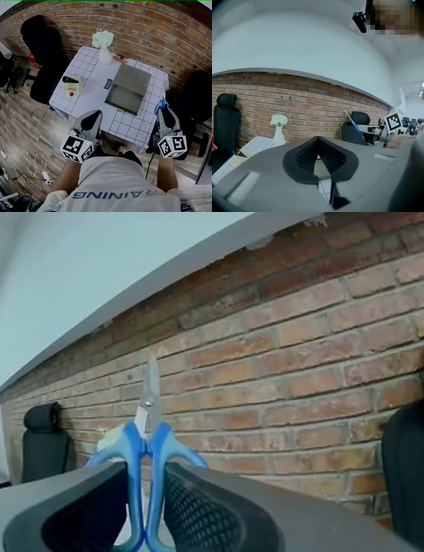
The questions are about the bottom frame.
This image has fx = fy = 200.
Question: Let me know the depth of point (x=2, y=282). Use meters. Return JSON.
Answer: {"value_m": 1.358}

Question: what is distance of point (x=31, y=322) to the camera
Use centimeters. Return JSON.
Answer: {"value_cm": 82.6}

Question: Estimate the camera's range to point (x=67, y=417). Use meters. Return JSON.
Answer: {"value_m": 0.895}

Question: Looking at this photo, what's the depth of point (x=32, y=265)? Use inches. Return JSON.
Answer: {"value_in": 33.2}

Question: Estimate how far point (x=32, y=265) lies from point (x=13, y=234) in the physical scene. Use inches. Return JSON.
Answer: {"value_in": 50.8}

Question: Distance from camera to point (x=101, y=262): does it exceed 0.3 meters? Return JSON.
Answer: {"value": true}

